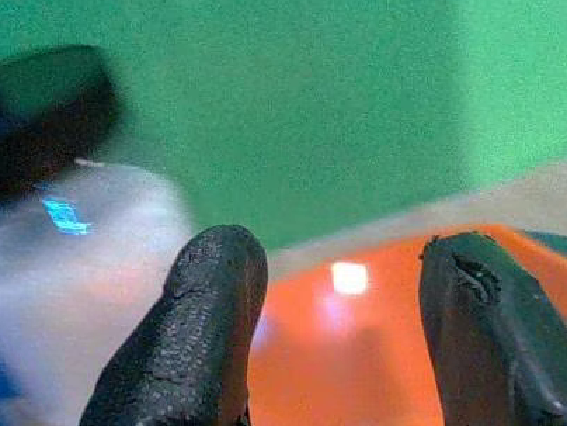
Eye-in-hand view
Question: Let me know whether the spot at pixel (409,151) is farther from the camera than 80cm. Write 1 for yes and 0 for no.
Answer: 0

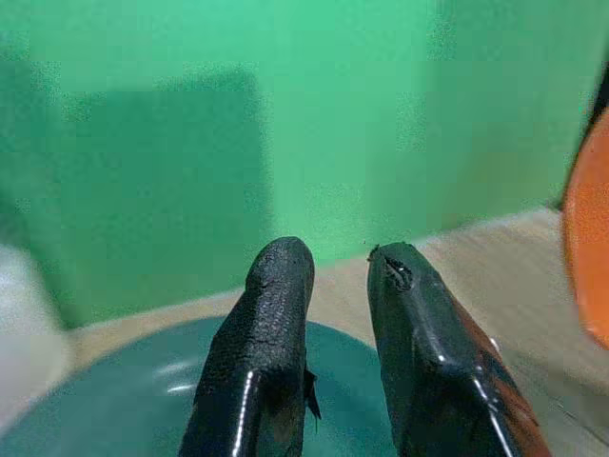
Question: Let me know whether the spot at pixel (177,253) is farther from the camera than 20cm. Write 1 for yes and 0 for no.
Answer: 1

